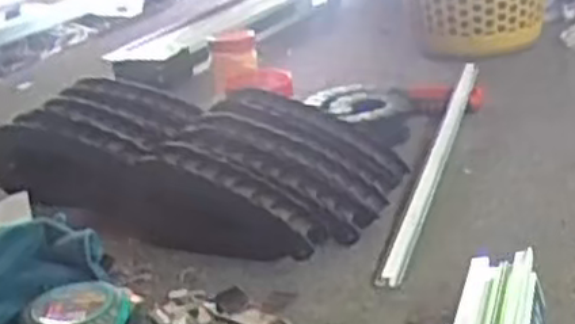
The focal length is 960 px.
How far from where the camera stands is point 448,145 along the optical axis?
815 mm

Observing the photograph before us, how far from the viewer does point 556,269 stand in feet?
2.032

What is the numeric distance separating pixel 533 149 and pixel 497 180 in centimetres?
8.9

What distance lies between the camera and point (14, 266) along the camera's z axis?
0.578m

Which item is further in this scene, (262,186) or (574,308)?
(262,186)

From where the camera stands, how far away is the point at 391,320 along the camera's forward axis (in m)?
0.577

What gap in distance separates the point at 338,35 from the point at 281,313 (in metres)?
0.712

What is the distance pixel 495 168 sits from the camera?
0.777m

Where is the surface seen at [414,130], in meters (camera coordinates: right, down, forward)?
(0.115, -0.028, 0.869)

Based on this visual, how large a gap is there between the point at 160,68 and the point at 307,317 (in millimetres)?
446

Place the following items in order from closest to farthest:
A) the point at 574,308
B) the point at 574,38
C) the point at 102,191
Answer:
the point at 574,308
the point at 102,191
the point at 574,38

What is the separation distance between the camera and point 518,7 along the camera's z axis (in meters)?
1.177

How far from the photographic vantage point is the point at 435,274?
62.9cm

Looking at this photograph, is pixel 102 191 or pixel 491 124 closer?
pixel 102 191

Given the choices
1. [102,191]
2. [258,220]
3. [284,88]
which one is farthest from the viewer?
[284,88]

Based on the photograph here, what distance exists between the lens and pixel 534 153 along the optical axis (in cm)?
81.3

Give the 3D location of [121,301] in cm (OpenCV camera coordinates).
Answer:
(-9.4, 7.9, 54.5)

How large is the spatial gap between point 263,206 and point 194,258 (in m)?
0.063

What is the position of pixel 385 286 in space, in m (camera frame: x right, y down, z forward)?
(0.063, 0.080, 0.615)

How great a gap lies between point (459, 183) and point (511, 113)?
0.602 ft

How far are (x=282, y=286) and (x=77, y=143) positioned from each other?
20.3 cm

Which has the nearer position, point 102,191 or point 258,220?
point 258,220

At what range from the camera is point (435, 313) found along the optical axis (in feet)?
1.919
